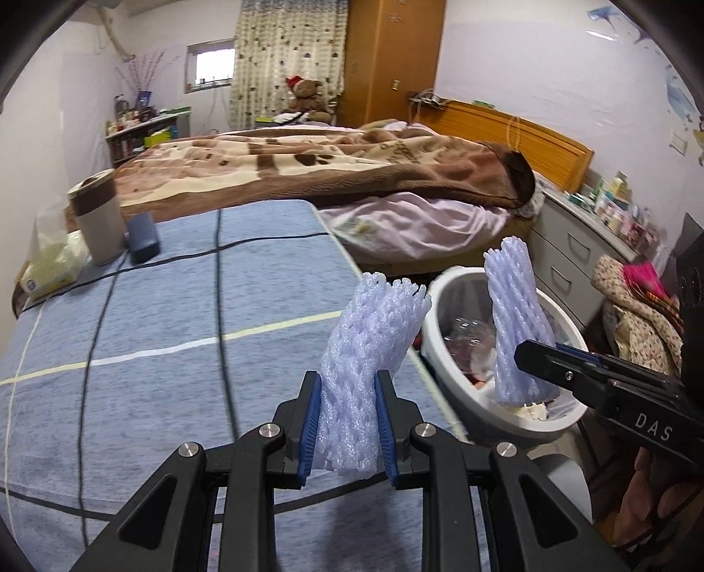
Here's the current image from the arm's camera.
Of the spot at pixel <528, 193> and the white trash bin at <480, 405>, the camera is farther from the spot at pixel <528, 193>.
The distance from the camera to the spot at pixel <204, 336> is 22.9cm.
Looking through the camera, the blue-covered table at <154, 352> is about 20.6cm away.
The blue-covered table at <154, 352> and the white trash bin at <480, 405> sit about 29.7cm from each other.
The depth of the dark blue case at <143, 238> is 30.8cm.
